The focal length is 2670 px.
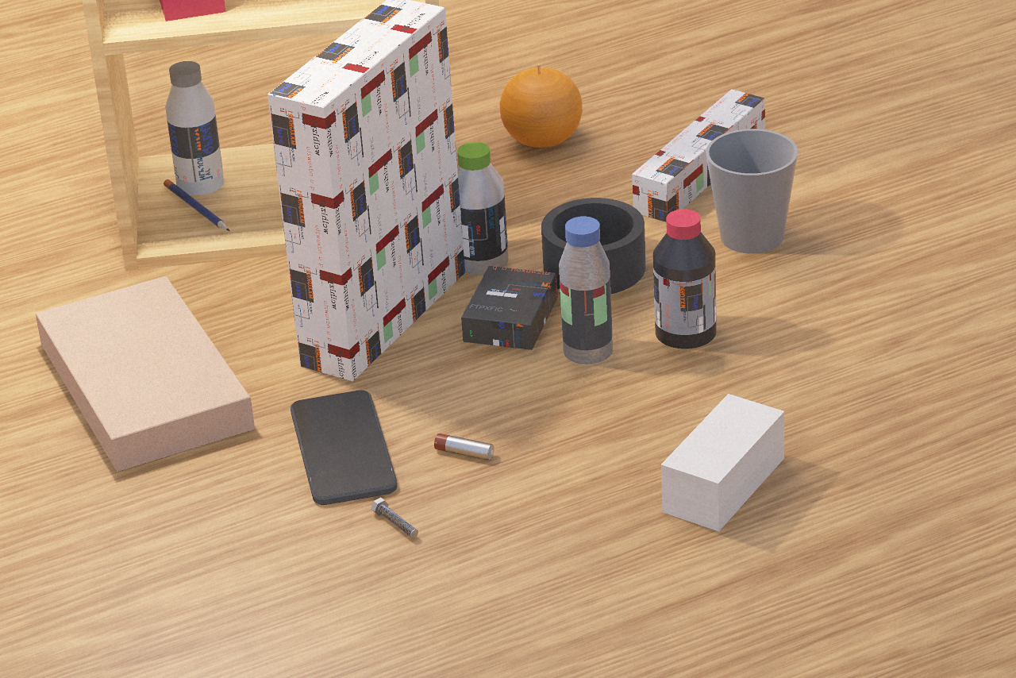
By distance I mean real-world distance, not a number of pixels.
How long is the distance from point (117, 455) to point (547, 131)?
61.6cm

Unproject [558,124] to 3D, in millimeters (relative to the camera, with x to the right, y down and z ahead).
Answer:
(50, -213, 2650)

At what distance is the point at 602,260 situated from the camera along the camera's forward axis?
2323mm

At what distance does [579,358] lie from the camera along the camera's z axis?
2368mm

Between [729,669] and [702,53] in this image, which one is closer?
[729,669]

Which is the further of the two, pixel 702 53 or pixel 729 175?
pixel 702 53

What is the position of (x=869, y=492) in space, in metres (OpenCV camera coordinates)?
(0.297, 0.126, 2.194)

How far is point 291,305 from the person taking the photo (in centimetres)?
247.6

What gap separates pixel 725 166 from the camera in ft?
8.26

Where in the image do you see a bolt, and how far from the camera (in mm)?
[393,517], 2187 mm

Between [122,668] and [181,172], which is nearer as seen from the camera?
[122,668]

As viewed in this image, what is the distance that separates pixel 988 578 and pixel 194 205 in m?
0.91

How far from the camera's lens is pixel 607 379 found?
2348 millimetres

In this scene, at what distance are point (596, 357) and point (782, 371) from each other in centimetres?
16.4

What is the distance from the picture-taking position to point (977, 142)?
2.65m

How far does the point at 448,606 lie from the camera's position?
210.3 centimetres

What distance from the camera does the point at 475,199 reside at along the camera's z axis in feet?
8.06

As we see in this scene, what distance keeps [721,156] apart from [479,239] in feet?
0.79
